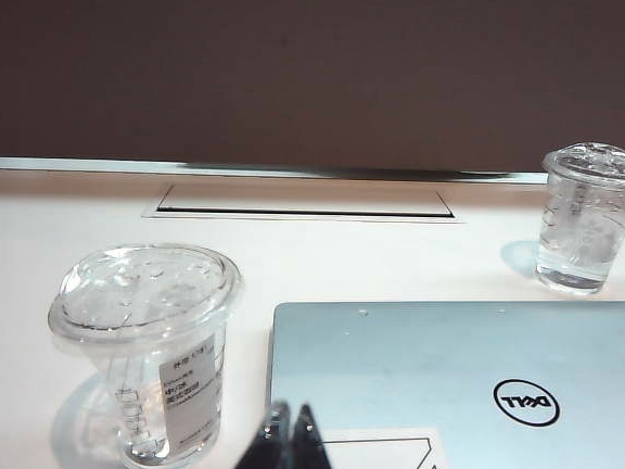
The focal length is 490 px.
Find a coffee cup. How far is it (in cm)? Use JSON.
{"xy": [149, 354], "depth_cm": 22.5}
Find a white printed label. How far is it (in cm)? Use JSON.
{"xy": [192, 387], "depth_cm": 25.5}
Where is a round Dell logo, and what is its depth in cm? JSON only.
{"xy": [526, 403], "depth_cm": 31.5}
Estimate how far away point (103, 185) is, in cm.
66.6
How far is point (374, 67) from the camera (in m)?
0.669
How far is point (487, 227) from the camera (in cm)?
61.4
